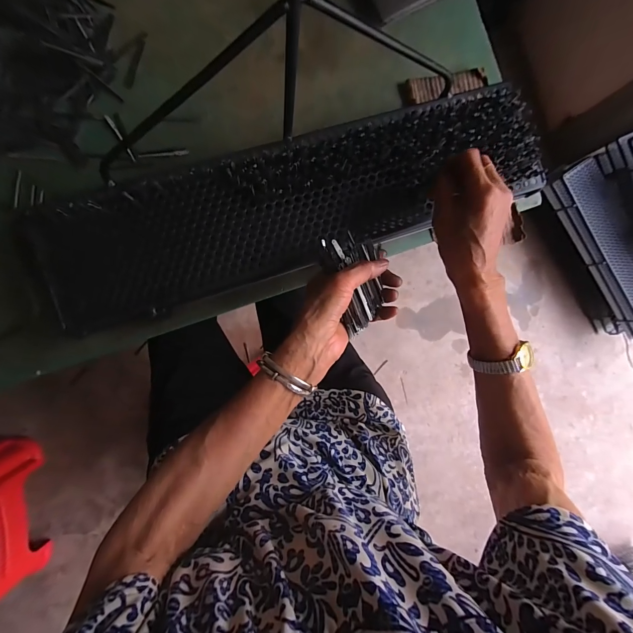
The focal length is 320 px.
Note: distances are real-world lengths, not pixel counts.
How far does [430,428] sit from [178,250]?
102.6cm

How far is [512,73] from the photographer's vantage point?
117.6 cm

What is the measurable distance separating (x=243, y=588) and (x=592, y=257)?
1.32 m

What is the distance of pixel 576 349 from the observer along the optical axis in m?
1.21

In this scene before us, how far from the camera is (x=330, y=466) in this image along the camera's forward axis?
37.1cm

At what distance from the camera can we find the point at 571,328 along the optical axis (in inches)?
47.13

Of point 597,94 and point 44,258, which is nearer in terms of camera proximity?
point 44,258

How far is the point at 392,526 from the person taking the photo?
0.864 feet

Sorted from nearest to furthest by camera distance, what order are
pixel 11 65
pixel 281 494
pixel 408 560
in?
pixel 408 560 → pixel 281 494 → pixel 11 65

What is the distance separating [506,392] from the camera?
34.0 cm

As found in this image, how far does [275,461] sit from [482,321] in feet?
0.90

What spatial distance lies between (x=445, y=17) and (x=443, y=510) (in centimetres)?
125.2

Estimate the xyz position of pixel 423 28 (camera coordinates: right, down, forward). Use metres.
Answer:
(0.152, -0.407, 0.448)

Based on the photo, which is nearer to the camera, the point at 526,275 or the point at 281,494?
the point at 281,494

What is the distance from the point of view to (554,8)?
1.00 meters

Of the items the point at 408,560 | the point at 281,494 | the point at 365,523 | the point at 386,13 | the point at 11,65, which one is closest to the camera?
the point at 408,560

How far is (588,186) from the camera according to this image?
961mm

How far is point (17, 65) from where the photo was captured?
38.2 cm

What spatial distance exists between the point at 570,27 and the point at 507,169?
3.624 ft

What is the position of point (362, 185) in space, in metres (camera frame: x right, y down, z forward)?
(0.055, -0.157, 0.381)

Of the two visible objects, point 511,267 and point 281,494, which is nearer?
point 281,494

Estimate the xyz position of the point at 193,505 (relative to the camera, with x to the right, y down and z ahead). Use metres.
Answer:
(-0.105, 0.161, 0.270)

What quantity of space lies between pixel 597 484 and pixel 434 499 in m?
0.68
